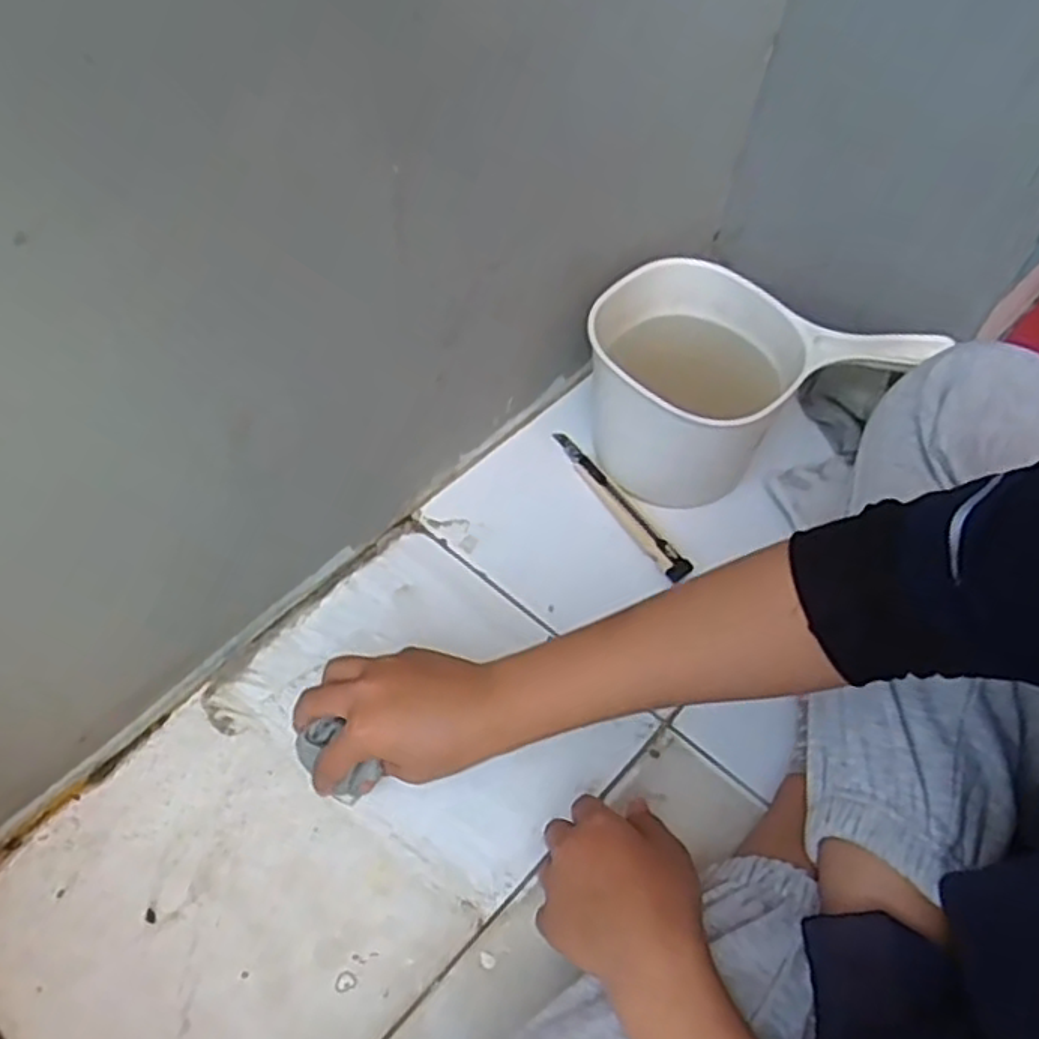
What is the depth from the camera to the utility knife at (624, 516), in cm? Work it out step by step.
Edge pixels: (553, 439), (686, 578)
Actual size parallel to the image plane ≈ 14.6 cm
Apparent size = √((686 − 553)² + (578 − 439)²) = 192 px
Focal length ≈ 860 px
Distance = focal length × actual size / apparent size = 860 × 14.6 / 192 = 65.4 cm
